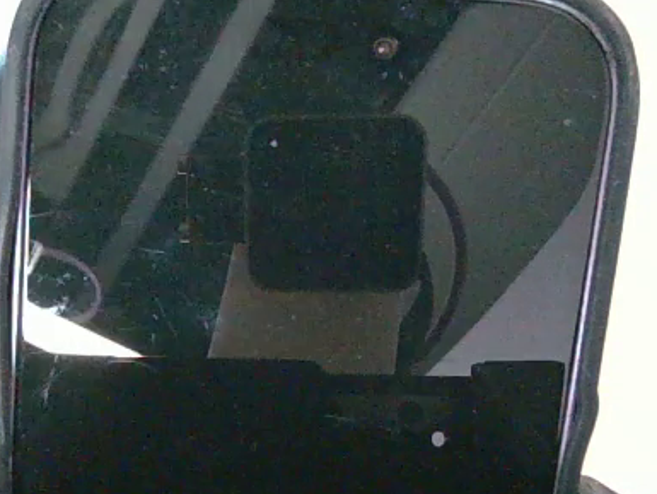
**camera to pixel 499,310 distance pls**
8.3 centimeters

**What's the distance to pixel 393,488 from the camera position?**
8.3 centimeters

**Please report the distance between the lens and pixel 45,364.**
7.9 centimeters

**How far from the camera would you say pixel 521,248 is?**
8.3 centimeters

**how far away is pixel 45,364 from pixel 75,89**
3.4 centimeters

**What's the camera's distance to pixel 301,394?**
8.2 centimeters

**Please determine how far apart pixel 19,217 and pixel 521,248 are.**
6.1 centimeters

**If I drew a straight line from pixel 393,488 to pixel 301,394, how long would it be?**
1.7 centimeters

